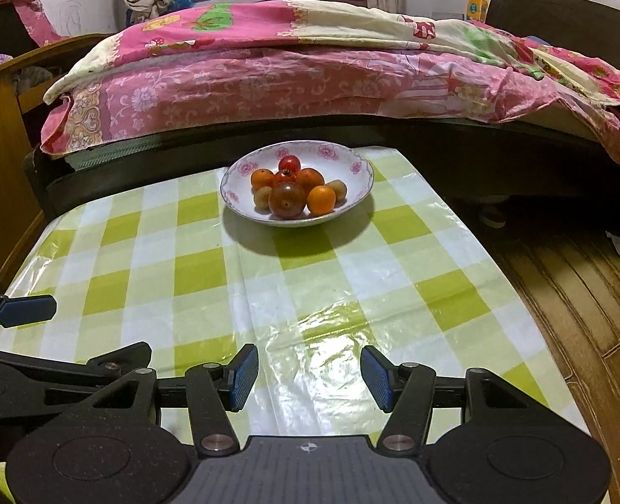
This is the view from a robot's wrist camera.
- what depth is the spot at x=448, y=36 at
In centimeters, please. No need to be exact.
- 45cm.
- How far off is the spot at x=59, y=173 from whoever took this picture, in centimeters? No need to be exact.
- 40cm.
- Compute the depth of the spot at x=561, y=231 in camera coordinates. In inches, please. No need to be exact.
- 30in.
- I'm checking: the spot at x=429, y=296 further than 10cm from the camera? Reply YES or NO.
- YES.
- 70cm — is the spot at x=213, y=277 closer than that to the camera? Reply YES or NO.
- YES.
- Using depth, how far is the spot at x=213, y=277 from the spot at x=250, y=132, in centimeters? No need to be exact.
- 24cm.
